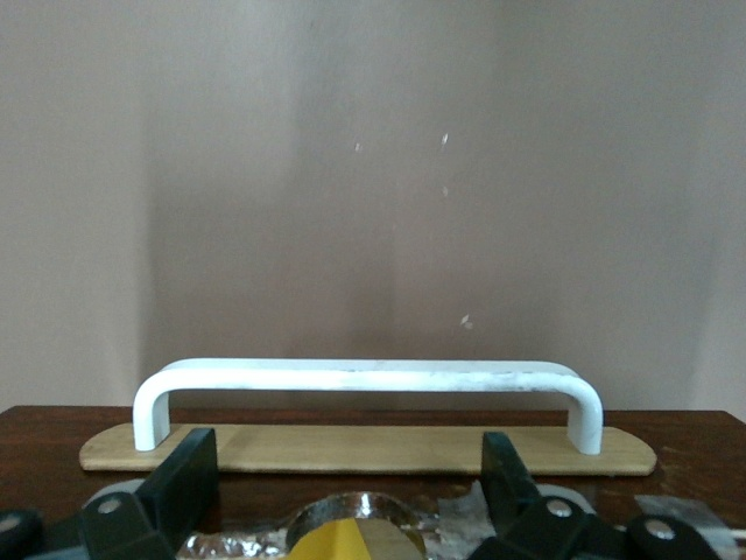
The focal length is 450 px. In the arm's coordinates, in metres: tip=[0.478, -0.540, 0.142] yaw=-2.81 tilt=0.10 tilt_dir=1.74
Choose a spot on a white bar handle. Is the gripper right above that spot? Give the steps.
White bar handle: pixel (408, 376)
Where the gripper would land: (348, 455)
Error right in the picture ≈ 0.022 m
Error up in the picture ≈ 0.022 m
Picture right, in the arm's axes = (cos(yaw), sin(yaw)) = (cos(-2.81), sin(-2.81)) = (-0.946, -0.326)
Picture up, in the arm's axes = (-sin(yaw), cos(yaw)) = (0.326, -0.946)
Move = error right × picture right + error up × picture up = 0.022 × (-0.946, -0.326) + 0.022 × (0.326, -0.946) = (-0.014, -0.028) m
New position = tip + move = (0.478, -0.540) + (-0.014, -0.028) = (0.464, -0.568) m
Distance to move = √((-0.014)² + (-0.028)²) = 0.031 m
Lined up (within 0.02 m)? 0.031 ≥ 0.02, so no
